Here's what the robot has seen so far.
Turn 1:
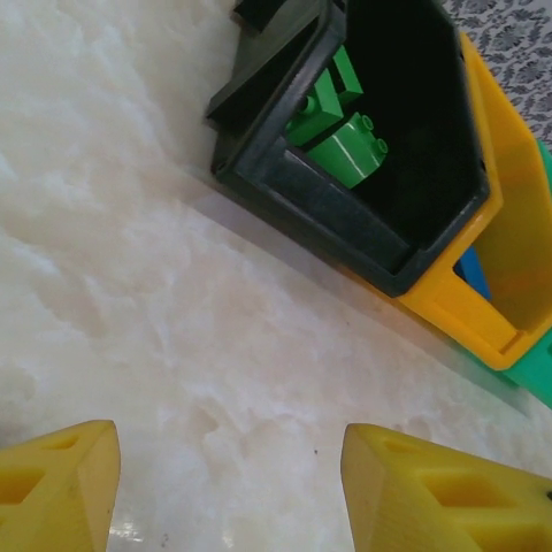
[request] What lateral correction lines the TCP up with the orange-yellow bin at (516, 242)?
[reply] right by 20.0 centimeters
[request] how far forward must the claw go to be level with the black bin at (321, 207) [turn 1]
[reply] 12.0 centimeters
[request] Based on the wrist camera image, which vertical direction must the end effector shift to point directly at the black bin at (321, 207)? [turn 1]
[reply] up
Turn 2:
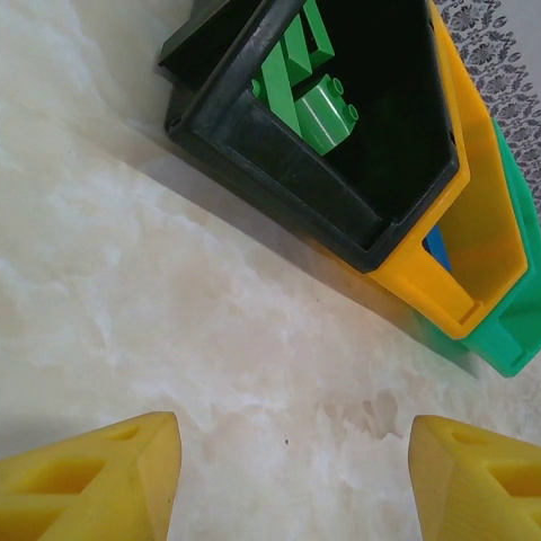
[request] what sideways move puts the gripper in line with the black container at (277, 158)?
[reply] left by 0.7 centimeters
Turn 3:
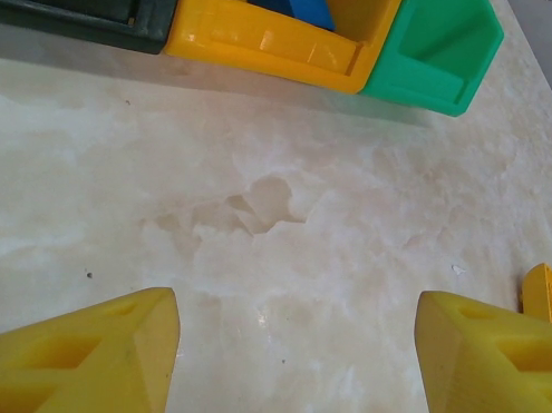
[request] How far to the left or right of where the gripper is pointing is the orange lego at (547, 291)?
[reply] right by 18.3 centimeters
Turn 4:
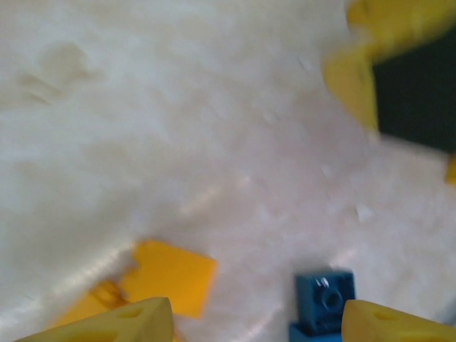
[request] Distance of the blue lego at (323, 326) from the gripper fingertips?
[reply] 11.4 centimeters
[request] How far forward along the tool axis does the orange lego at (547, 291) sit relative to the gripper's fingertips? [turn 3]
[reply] 17.3 centimeters
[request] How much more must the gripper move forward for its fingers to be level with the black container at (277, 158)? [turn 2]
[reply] 9.7 centimeters
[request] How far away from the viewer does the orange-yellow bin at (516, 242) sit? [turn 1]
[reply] 31.3 centimeters
